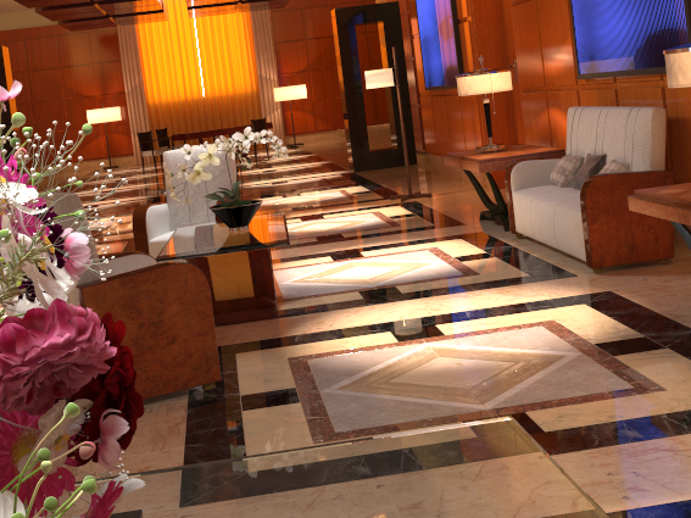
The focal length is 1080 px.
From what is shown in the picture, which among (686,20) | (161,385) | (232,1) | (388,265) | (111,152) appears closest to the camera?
(161,385)

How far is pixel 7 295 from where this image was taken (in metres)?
0.74

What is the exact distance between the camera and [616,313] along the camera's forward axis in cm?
546

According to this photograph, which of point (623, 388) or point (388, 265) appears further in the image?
point (388, 265)

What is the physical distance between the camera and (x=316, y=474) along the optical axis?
1524 mm

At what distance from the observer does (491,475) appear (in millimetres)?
1445

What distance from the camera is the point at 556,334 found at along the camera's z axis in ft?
17.0

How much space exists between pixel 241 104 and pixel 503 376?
23.4 metres

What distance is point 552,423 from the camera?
12.9 feet

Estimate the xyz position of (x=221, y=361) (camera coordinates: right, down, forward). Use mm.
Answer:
(-618, 504, 5430)

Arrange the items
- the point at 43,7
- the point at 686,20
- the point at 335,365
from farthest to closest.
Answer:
the point at 43,7 > the point at 686,20 > the point at 335,365

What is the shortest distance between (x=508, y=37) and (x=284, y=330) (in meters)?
6.40

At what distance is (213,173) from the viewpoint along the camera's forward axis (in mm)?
8017

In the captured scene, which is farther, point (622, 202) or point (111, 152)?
point (111, 152)

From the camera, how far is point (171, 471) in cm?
161

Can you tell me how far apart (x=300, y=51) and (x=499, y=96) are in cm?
1648

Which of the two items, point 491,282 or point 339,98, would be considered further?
point 339,98

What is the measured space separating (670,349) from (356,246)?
4.24 metres

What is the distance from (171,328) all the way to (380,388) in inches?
37.3

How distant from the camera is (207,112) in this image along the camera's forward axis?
2720cm

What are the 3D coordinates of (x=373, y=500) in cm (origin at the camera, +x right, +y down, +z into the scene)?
(3, 30, 141)

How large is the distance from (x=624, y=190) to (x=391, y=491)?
5.27m

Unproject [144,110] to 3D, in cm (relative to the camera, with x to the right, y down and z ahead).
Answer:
(-509, -375, 2697)
